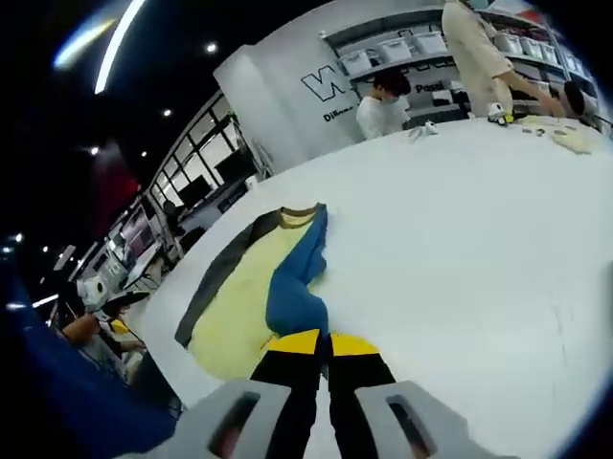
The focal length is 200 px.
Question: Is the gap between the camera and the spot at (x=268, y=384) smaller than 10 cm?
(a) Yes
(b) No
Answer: (a) Yes

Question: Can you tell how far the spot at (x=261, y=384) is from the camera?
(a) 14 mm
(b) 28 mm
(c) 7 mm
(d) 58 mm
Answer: (d) 58 mm

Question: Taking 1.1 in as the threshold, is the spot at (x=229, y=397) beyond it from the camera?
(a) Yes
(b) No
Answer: (a) Yes

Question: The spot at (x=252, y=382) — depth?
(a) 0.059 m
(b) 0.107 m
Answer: (a) 0.059 m

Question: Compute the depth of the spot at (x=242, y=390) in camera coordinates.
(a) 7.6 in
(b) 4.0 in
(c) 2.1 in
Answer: (c) 2.1 in

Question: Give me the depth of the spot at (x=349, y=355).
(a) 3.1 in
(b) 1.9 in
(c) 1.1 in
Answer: (a) 3.1 in

